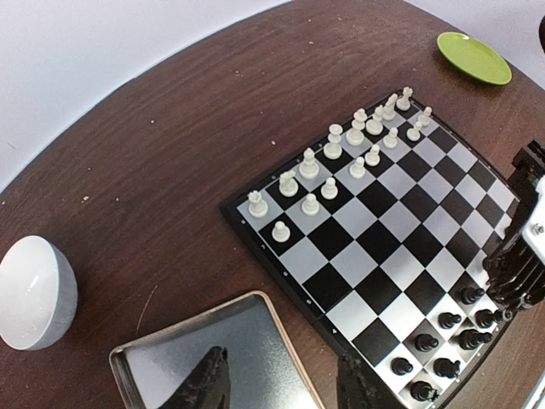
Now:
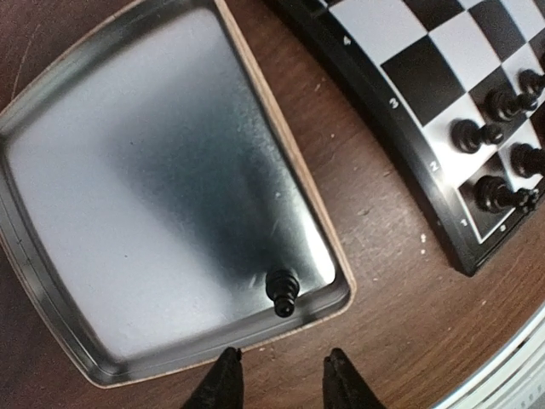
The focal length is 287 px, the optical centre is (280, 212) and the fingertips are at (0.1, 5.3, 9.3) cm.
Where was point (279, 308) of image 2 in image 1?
out of view
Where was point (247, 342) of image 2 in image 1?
out of view
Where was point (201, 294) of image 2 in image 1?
out of view
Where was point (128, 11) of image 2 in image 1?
[219, 308]
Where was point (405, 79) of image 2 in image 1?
[365, 344]
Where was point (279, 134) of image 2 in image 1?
[302, 378]
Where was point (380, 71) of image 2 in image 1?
[351, 344]
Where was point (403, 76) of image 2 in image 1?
[364, 343]
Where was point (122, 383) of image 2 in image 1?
out of view
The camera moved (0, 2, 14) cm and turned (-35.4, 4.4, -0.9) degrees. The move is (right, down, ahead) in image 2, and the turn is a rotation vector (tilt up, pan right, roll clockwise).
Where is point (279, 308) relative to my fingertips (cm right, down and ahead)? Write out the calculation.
Same point in image 1: out of view, so can't triangulate
Estimated depth ≈ 11.0 cm
Right of the camera = (x − centre x) × depth / focal length = (279 − 280) × 11.0 / 287 = 0.0 cm
Down from the camera = (y − centre y) × depth / focal length = (308 − 212) × 11.0 / 287 = 3.7 cm
Offset = (right, down, depth) − fingertips = (0.0, 3.7, 11.0) − (0.1, 5.3, 9.3) = (-0.1, -1.6, 1.7) cm
Would the fingertips close on that exact spot? no
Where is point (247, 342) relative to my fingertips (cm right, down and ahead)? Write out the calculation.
Same point in image 1: out of view, so can't triangulate
Estimated depth ≈ 12.6 cm
Right of the camera ≈ -1.6 cm
Down from the camera ≈ 6.1 cm
Offset = (right, down, depth) − fingertips = (-1.6, 6.1, 12.6) − (0.1, 5.3, 9.3) = (-1.7, 0.8, 3.3) cm
Would the fingertips close on that exact spot? no
